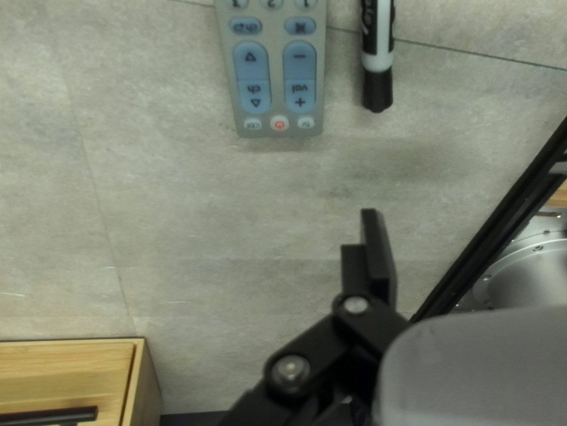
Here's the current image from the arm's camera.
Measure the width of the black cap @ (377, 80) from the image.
1.6cm
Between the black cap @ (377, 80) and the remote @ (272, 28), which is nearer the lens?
the remote
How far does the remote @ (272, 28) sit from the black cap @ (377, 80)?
6.1cm
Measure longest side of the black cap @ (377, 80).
2.2cm
